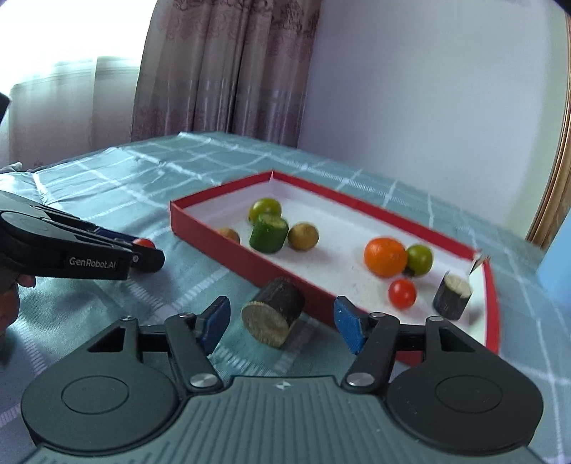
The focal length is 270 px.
Need to know the nearer one: pixel [263, 266] or pixel [453, 146]. Tell me briefly.
Closer: pixel [263, 266]

How distant is pixel [263, 266] from the red tray @ [221, 237]? Answer in inches. Tell me briefly.
About 1.8 inches, straight-line.

In this picture, how far from the camera is the red tray @ [221, 237]? Answer in inches. Tell me briefly.
It's about 8.6 inches away.

For this image, determine the depth of pixel [298, 118]. Answer in inches. Tell me briefly.
About 53.5 inches from the camera.

camera to pixel [399, 357] longer than camera to pixel [227, 209]?
no

Give the depth of pixel [329, 182] relative to the camera. Answer in inches. Tell me briefly.
19.6 inches or so.

Work out how far pixel [244, 318] is from the camera's viewpoint. Answer in inches. Tell me briefly.
It's 6.6 inches away.

Distance of pixel [453, 146] relative to pixel [329, 182]? Answer in inches. Tell me briefly.
Somewhere around 30.2 inches.

